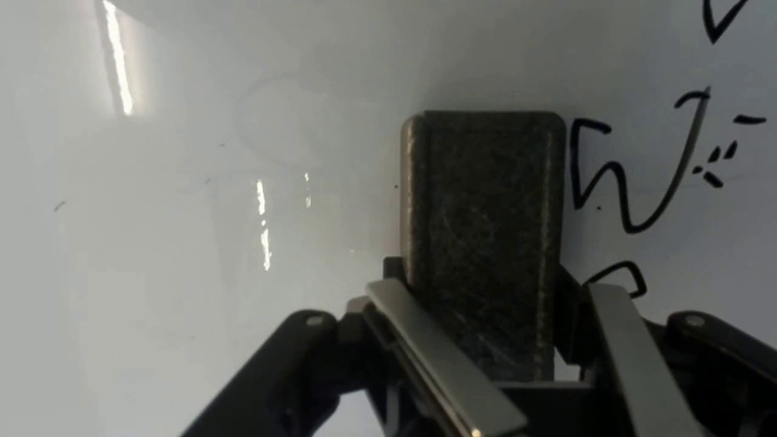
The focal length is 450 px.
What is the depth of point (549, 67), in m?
0.162
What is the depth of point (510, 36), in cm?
16.0
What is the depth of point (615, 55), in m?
0.161
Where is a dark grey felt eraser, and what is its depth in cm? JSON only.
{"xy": [481, 156], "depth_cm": 13.7}
